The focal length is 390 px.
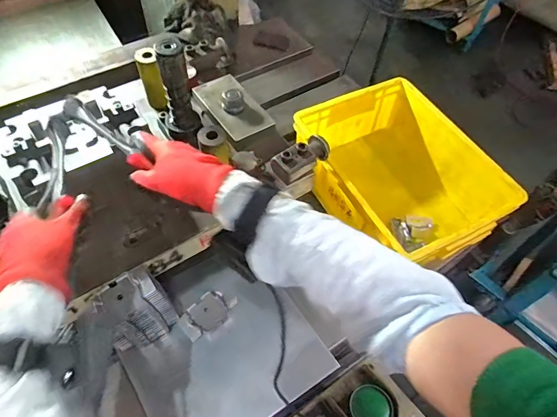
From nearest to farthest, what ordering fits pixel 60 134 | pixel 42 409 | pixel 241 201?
pixel 42 409 → pixel 241 201 → pixel 60 134

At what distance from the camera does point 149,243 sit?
579mm

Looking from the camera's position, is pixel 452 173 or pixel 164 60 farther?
pixel 452 173

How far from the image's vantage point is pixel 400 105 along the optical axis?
2.786 feet

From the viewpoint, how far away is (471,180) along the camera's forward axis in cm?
72.5

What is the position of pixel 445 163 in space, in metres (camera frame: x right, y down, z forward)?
(0.327, -0.089, 0.767)

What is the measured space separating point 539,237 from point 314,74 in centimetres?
72.2

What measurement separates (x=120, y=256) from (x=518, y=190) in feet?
2.100

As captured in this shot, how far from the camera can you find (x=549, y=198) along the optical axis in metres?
0.827

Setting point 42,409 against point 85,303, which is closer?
point 42,409

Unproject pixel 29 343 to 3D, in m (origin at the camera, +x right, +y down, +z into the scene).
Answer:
(-0.182, 0.099, 0.288)

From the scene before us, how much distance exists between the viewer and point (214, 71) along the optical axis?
0.759 m

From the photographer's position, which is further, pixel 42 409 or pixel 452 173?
pixel 452 173

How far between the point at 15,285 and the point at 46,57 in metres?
0.985

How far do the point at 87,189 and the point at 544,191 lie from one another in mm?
875

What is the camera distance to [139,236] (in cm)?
57.2

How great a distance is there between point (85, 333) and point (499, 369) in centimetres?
30.5

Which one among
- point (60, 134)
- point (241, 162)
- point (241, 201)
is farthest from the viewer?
point (241, 162)

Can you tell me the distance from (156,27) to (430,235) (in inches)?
38.99

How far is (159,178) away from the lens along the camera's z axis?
409 millimetres

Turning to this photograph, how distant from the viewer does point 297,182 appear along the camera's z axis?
0.642 metres

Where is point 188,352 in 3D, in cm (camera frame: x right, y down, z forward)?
(-13.8, 22.1, 60.0)

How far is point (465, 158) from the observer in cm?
72.3
